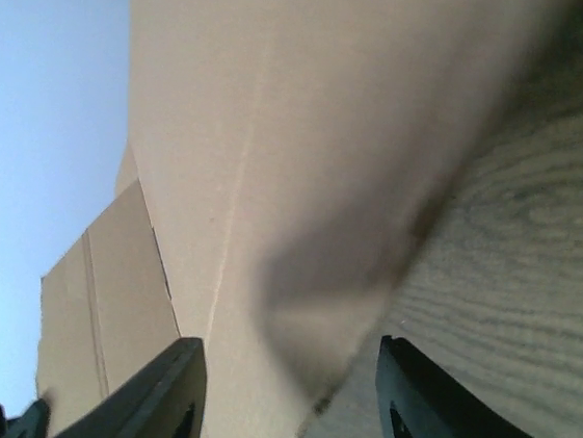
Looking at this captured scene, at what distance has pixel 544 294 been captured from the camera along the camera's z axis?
0.22 meters

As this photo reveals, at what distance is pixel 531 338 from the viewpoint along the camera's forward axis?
22.8cm

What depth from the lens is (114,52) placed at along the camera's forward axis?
1.968 feet

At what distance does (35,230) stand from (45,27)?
0.29 metres

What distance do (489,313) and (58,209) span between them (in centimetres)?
55.2

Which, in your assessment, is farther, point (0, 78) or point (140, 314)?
point (0, 78)

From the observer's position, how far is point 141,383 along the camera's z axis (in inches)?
2.77

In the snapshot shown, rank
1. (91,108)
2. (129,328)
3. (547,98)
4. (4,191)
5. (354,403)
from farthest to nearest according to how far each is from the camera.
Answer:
(91,108), (4,191), (354,403), (129,328), (547,98)

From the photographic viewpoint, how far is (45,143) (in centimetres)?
55.9

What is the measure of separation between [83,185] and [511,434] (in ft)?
2.04

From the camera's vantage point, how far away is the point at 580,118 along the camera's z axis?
0.20m

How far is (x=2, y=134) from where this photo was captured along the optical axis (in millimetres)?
539

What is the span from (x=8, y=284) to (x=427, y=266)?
21.24 inches

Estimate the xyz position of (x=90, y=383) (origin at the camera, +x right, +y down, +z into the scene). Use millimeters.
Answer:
(-120, 98, 239)

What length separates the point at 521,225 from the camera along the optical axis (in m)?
0.23

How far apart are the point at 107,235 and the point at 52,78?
39.5 cm

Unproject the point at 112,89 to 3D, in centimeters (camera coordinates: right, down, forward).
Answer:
(-26.7, -19.3, 59.6)

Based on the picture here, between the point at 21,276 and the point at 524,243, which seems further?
the point at 21,276

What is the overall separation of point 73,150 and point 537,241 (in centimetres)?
57.9

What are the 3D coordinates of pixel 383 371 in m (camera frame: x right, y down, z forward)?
(0.019, 0.032, 0.085)

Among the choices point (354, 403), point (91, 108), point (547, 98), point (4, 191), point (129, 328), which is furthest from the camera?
point (91, 108)

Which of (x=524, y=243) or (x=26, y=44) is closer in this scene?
(x=524, y=243)

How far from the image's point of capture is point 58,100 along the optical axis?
56.8 centimetres
